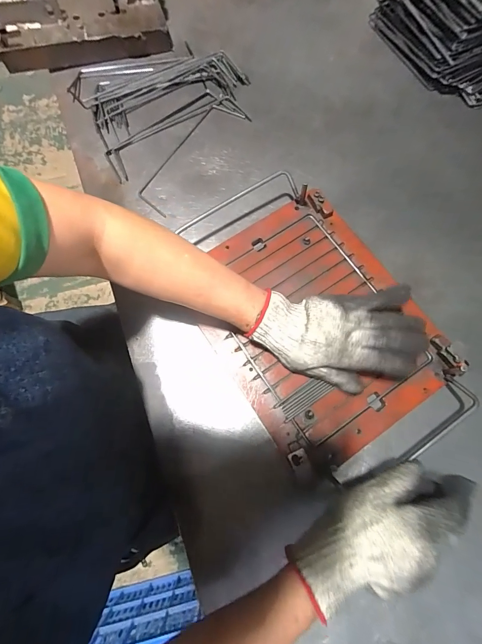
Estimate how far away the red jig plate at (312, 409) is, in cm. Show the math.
Opposite edges: (250, 225), (413, 458)
Actual size ≈ 35.0 cm
Size in the image = √((413 − 250)² + (458 − 225)²) = 284 px
Focal length ≈ 330 px
Distance from the camera = focal length × actual size ÷ size in the image = 330 × 35.0 ÷ 284 = 40.7 cm
